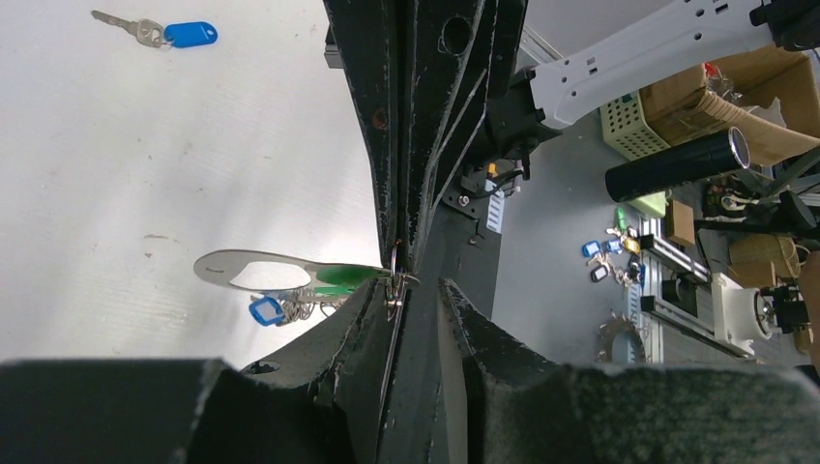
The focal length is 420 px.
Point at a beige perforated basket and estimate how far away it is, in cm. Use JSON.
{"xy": [630, 135], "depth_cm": 77.8}
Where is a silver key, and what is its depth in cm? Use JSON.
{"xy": [146, 29], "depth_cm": 38.1}
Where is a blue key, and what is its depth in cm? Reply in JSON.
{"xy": [189, 34], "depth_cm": 39.7}
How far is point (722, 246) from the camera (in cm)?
334.9
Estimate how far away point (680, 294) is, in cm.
85.2
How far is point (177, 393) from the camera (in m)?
0.032
